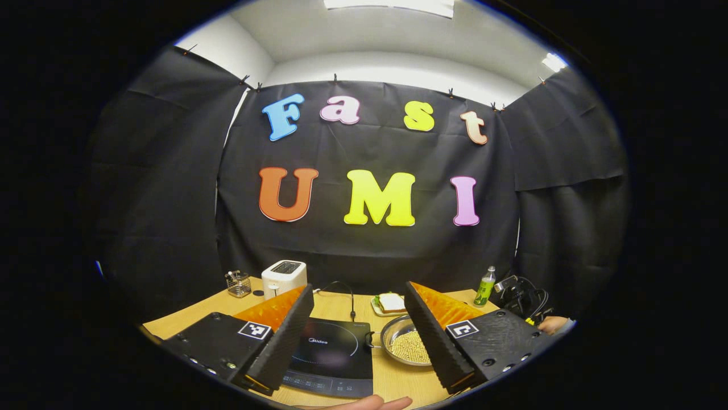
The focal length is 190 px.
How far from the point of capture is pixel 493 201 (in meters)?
0.839

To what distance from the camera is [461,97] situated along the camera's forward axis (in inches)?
42.20

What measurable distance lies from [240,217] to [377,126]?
2.977 feet

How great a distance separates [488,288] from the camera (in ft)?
1.601

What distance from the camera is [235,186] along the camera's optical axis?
774mm

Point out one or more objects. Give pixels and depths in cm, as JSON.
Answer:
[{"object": "smaller handle", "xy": [369, 339], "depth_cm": 33.5}]

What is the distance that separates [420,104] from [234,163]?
46.37 inches

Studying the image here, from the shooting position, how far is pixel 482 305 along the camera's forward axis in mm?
488

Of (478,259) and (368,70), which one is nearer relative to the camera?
(478,259)

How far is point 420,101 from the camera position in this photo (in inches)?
37.22

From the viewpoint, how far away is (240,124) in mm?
795

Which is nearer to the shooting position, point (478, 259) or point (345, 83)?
point (478, 259)

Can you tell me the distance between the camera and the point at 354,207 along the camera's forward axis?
2.790ft

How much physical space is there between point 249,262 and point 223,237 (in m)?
0.208

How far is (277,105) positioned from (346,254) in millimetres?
1056

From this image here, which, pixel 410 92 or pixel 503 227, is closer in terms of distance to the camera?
pixel 503 227

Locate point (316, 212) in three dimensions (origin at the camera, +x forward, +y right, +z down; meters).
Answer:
(0.832, -0.215, 0.024)

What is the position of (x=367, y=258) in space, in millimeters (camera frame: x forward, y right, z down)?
(814, 22, 270)
